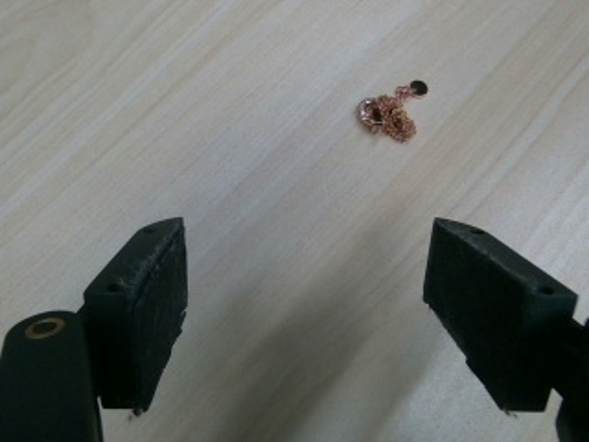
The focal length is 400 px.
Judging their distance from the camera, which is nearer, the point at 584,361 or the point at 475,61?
the point at 584,361

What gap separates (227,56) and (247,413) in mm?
129

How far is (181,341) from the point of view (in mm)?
127

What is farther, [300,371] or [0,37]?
[0,37]

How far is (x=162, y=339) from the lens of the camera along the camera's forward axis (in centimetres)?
8.0

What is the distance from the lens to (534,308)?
6.9 centimetres

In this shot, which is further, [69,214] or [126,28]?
[126,28]

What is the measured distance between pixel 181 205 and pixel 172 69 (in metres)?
0.056

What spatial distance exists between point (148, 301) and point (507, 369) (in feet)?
0.218

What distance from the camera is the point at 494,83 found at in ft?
0.501

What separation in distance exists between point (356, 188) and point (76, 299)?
10.3 cm

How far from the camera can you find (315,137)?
0.146 meters

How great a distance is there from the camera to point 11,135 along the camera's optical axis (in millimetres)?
145

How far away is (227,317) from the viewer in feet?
0.425

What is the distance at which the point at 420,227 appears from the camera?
0.138 metres

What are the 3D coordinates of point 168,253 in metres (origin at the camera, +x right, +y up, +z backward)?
(-0.027, -0.007, -0.083)

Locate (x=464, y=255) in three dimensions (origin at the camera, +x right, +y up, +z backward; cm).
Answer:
(3.6, -0.7, -8.7)
